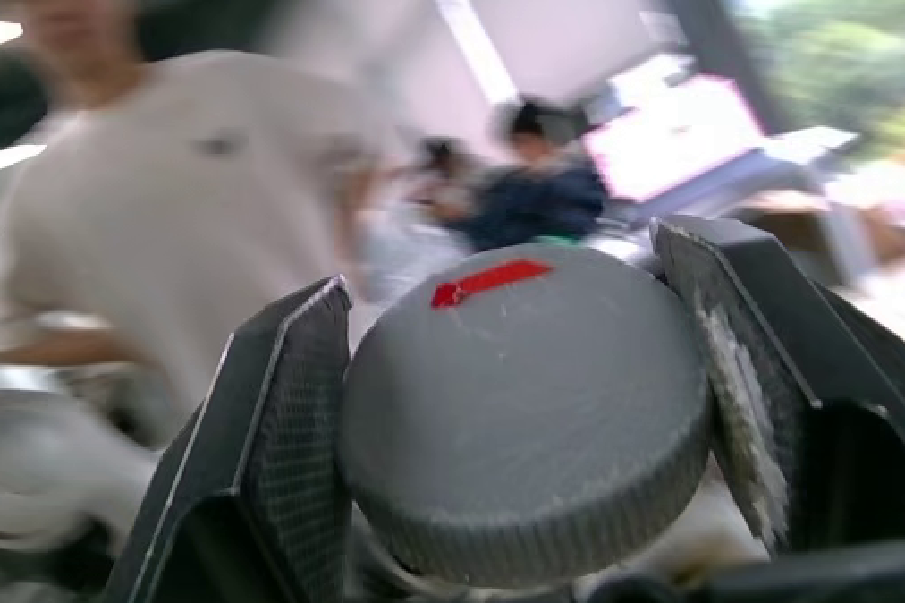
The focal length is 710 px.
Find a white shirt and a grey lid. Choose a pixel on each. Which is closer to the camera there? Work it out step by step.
White shirt: at (172, 212), depth ≈ 98.7 cm
Grey lid: at (523, 444), depth ≈ 7.9 cm
Comparison: 7.9 < 98.7
Answer: grey lid
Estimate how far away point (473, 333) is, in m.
0.095
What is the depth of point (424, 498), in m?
0.077
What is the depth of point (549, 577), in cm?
7.4
